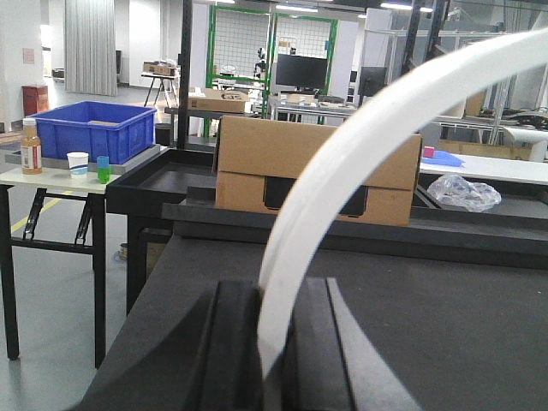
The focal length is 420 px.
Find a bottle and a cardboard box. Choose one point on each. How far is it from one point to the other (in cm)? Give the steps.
Bottle: pixel (32, 148), depth ≈ 138.7 cm
Cardboard box: pixel (274, 149), depth ≈ 95.5 cm
Offset in the image plane ≈ 77.5 cm
Depth offset = 138.7 − 95.5 = 43.2 cm
Distance = √(offset in the image plane² + depth offset²) = √(77.5² + 43.2²) = 88.7 cm
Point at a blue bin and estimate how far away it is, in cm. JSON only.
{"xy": [90, 128], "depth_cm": 146.0}
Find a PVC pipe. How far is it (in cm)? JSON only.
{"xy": [342, 163], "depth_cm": 8.2}
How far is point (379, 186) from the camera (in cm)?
97.9
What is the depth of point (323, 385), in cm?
7.1
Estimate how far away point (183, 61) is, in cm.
184.9
